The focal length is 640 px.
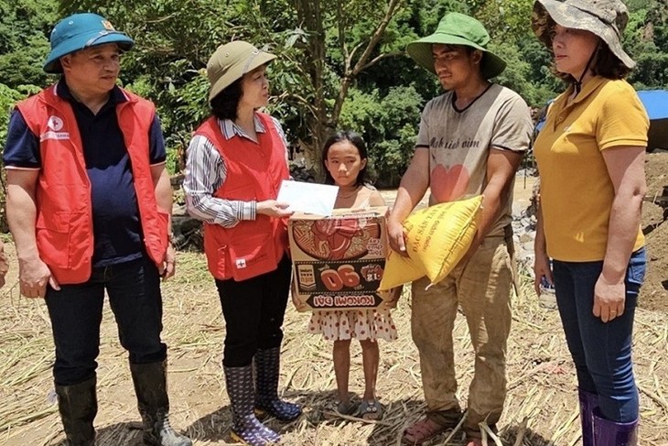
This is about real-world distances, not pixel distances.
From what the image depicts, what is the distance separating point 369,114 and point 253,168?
15.6 m

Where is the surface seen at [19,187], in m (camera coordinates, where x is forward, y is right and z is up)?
(2.64, -1.29, 0.15)

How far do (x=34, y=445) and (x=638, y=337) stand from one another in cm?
382

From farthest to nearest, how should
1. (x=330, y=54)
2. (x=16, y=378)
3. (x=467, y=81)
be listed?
(x=330, y=54) > (x=16, y=378) > (x=467, y=81)

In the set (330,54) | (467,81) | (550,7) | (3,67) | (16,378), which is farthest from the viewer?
(3,67)

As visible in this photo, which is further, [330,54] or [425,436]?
[330,54]

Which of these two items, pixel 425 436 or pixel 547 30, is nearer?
pixel 547 30

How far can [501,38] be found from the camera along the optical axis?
462 inches

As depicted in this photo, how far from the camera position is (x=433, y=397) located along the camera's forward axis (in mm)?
3062

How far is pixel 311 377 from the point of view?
4.03 m

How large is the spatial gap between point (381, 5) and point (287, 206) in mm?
6818

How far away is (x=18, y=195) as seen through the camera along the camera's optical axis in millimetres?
2631

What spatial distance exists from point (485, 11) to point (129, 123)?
9.23 m

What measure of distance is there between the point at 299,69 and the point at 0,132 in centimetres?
492

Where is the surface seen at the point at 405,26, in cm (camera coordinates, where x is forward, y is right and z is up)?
(1828, 205, 561)

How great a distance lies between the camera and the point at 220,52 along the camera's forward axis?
9.75ft

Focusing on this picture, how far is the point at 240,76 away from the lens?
2871mm

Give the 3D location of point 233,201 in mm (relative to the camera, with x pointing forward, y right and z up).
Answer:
(2912, -456, 100)

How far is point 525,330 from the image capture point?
4.56 m

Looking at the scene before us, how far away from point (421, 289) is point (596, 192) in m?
0.97

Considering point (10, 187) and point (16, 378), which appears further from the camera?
point (16, 378)

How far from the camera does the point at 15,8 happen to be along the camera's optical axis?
21641mm

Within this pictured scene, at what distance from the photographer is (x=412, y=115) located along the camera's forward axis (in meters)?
19.2
